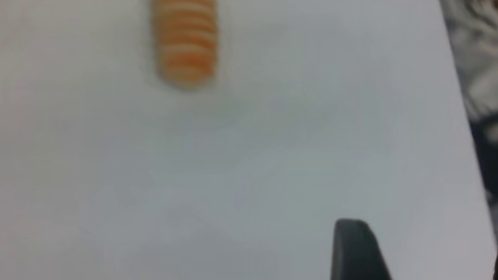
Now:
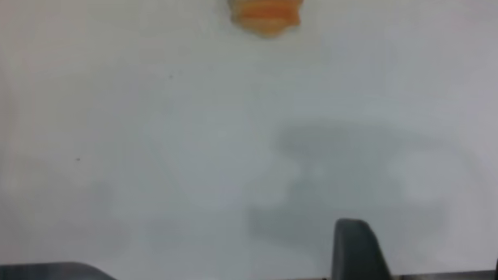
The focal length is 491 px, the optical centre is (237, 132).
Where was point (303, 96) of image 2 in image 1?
[219, 139]
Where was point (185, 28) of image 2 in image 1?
[114, 79]
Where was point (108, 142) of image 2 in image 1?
[28, 176]
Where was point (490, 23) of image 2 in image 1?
[375, 87]
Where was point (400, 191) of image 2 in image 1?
[308, 226]
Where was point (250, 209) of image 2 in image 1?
[166, 242]
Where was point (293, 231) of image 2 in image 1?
[207, 264]
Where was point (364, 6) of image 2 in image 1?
[271, 69]
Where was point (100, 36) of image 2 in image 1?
[35, 83]
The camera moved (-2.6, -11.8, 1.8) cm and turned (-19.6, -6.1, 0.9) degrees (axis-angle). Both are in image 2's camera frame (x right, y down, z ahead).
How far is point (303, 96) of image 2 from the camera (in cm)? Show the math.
In image 1: (219, 139)
Lens distortion: small
With the camera's turn undone = (219, 139) rotated by (19.6, 6.1, -0.9) degrees = (271, -35)
Disparity in y = -35 - 96 = -131 px
Pixels from centre = -35 - 132 = -167 px
Depth = (focal length * move down - pixels from centre * move ahead) / disparity = (491 * (-11.8) - (-167) * 1.8) / (-131) = (-5793.8 - (-300.6)) / (-131) = -5493.2 / (-131) = 41.9 cm
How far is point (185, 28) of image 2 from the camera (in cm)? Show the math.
In image 1: (114, 79)
Lens distortion: small
With the camera's turn undone = (114, 79) rotated by (19.6, 6.1, -0.9) degrees = (157, -100)
Disparity in y = -100 - 28 = -128 px
Pixels from centre = -100 - 132 = -232 px
Depth = (focal length * move down - pixels from centre * move ahead) / disparity = (491 * (-11.8) - (-232) * 1.8) / (-128) = (-5793.8 - (-417.6)) / (-128) = -5376.2 / (-128) = 42.0 cm
